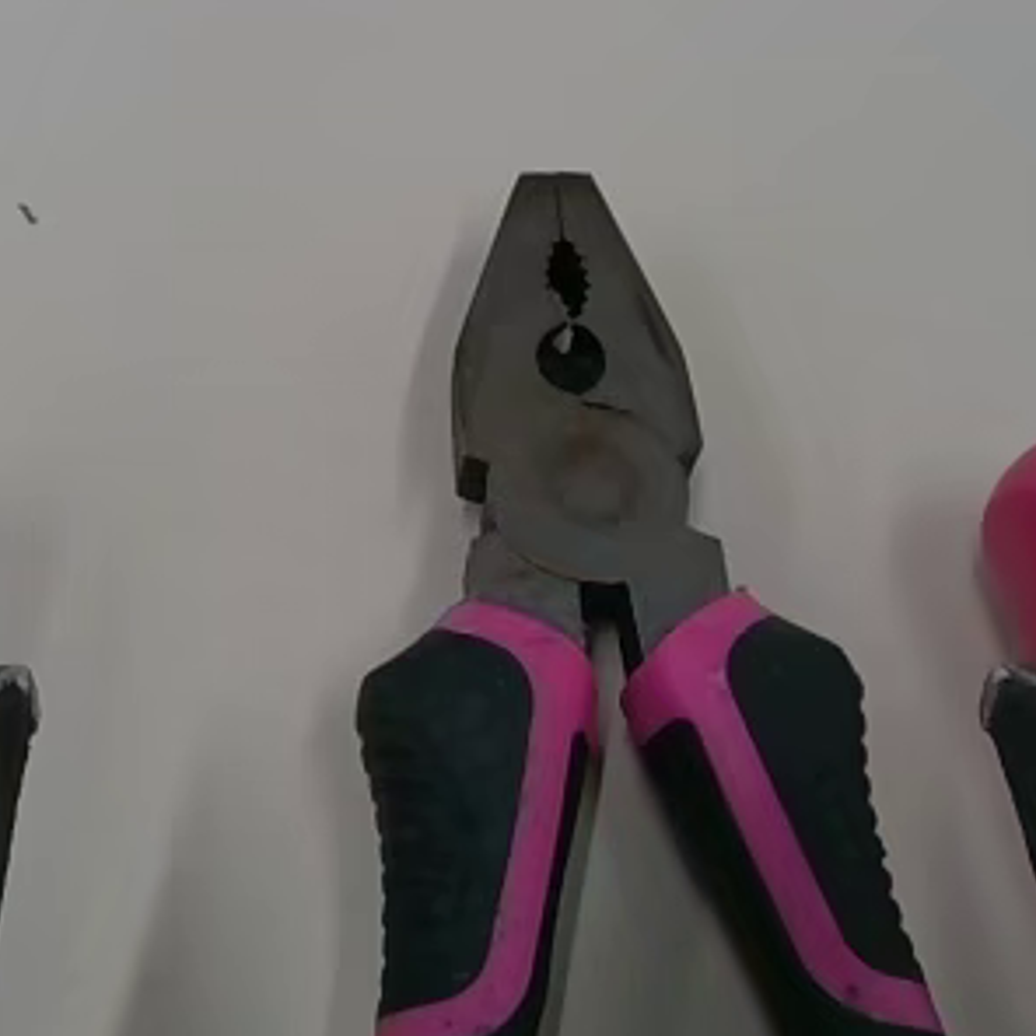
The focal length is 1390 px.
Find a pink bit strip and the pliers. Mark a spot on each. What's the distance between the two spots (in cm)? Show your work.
Pink bit strip: pixel (680, 684), depth ~ 13.0 cm
Pliers: pixel (572, 386), depth ~ 15.5 cm
Offset across the image ~ 3.2 cm
Depth offset = 15.5 - 13.0 = 2.5 cm
Distance = sqrt(offset across the image**2 + depth offset**2) = sqrt(3.2**2 + 2.5**2) = 4.1 cm
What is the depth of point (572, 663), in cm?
13.3
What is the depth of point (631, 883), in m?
0.143
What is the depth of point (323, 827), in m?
0.144
